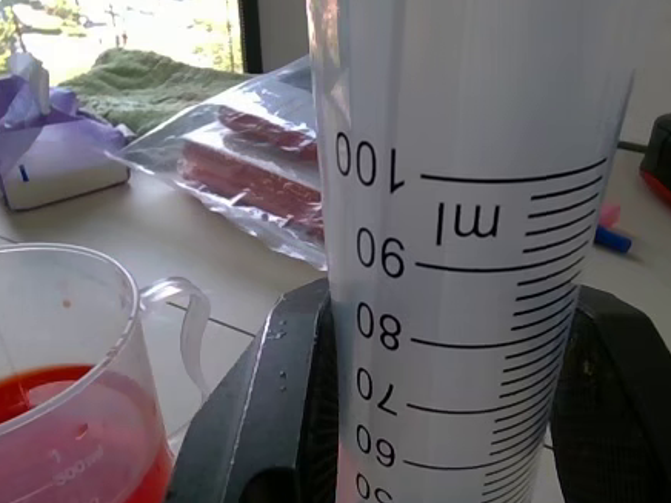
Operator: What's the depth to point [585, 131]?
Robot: 6.2 cm
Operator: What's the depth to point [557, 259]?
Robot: 6.7 cm
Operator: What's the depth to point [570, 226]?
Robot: 6.6 cm
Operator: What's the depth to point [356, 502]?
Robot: 8.9 cm
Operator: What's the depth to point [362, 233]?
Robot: 6.9 cm
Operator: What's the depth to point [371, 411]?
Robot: 8.0 cm
